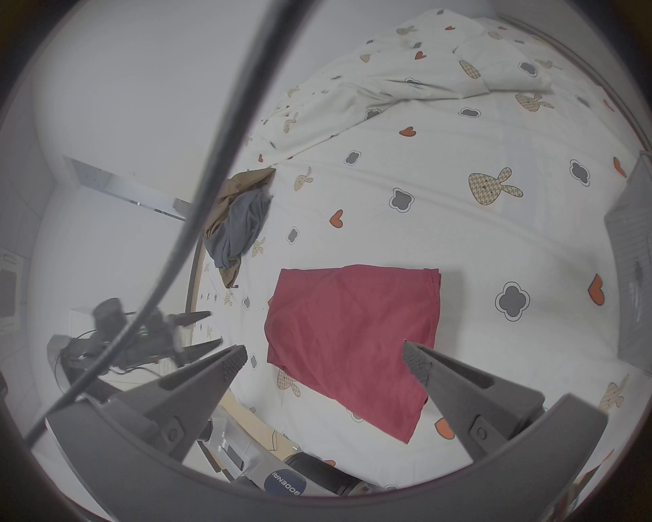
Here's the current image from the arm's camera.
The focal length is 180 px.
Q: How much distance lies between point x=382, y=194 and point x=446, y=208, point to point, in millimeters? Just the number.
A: 123
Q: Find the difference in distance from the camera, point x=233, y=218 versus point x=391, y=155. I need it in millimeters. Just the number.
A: 221
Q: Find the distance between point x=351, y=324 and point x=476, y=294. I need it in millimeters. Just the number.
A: 176
